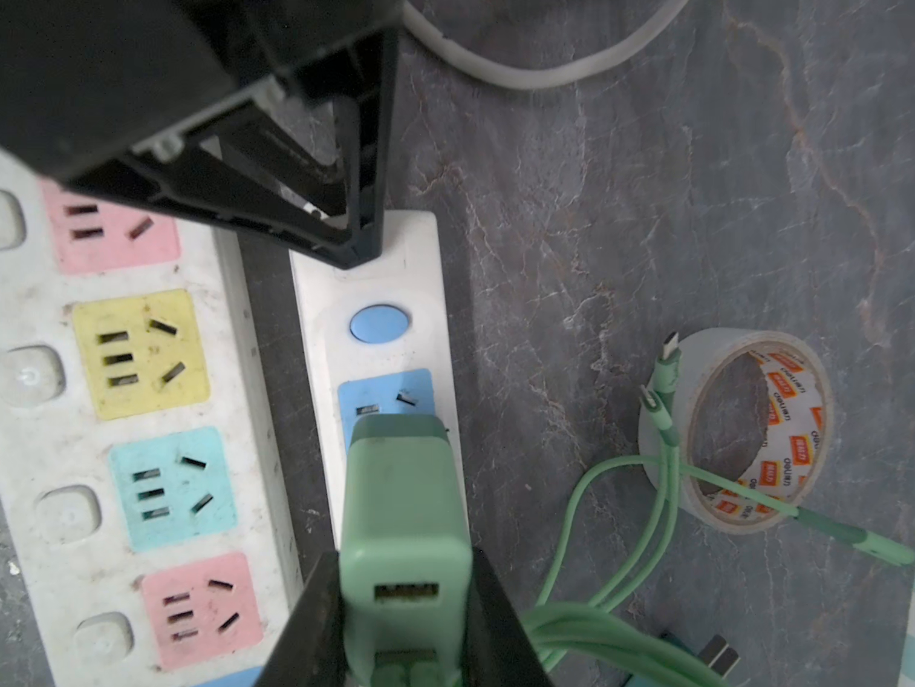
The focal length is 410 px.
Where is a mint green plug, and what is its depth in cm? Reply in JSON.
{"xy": [407, 533], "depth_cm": 8.3}
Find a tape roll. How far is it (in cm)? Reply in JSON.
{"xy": [782, 473], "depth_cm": 20.8}
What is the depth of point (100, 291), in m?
0.12
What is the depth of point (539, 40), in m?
0.17
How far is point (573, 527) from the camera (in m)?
0.20
